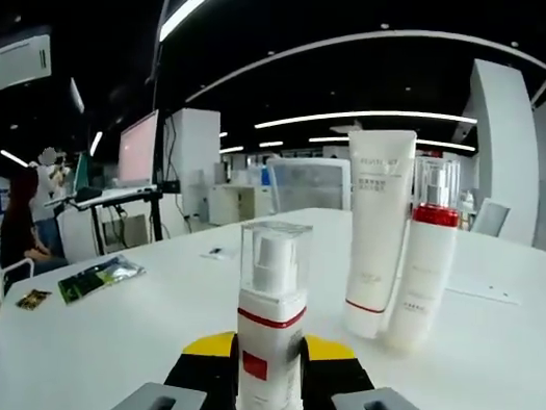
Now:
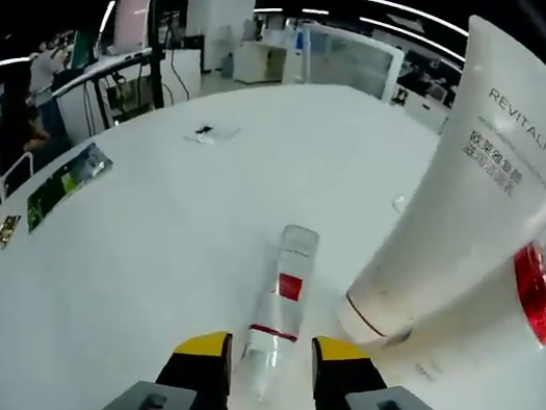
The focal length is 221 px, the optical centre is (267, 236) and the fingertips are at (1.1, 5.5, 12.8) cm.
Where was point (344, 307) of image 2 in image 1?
[348, 312]
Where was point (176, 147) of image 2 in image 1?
[195, 262]
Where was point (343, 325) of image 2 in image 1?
[349, 328]
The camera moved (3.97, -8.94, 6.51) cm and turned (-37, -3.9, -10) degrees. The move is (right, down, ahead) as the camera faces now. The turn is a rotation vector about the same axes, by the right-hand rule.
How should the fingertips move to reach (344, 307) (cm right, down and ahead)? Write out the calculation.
Same point in image 1: (348, 312)
Lens distortion: small
With the camera's turn undone = (348, 312) rotated by (37, 3.9, 10) degrees = (362, 180)
Shift in y = 180 − 307 = -127 px
Pixels from centre = 180 − 236 = -56 px
Depth = (focal length × move down − pixels from centre × move ahead) ÷ shift = (221 × (-8.94) − (-56) × 6.51) ÷ (-127) = (-1975.74 − (-364.56)) ÷ (-127) = -1611.18 ÷ (-127) = 12.7 cm
Right of the camera ≈ 4.8 cm
Down from the camera ≈ 4.5 cm
Offset = (right, down, depth) − fingertips = (4.8, 4.5, 12.7) − (1.1, 5.5, 12.8) = (3.7, -1.0, -0.1) cm
Between the fingers? maybe
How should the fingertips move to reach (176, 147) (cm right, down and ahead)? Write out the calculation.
Same point in image 1: (195, 262)
Lens distortion: too large to triangulate
Depth by eye ≈ 26.3 cm
Right of the camera ≈ -12.4 cm
Down from the camera ≈ -12.1 cm
Offset = (right, down, depth) − fingertips = (-12.4, -12.1, 26.3) − (1.1, 5.5, 12.8) = (-13.5, -17.6, 13.5) cm
Between the fingers? no
